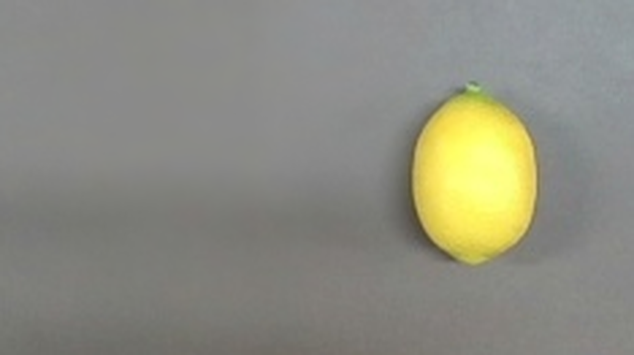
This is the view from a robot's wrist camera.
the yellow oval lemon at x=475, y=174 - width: 3 inches
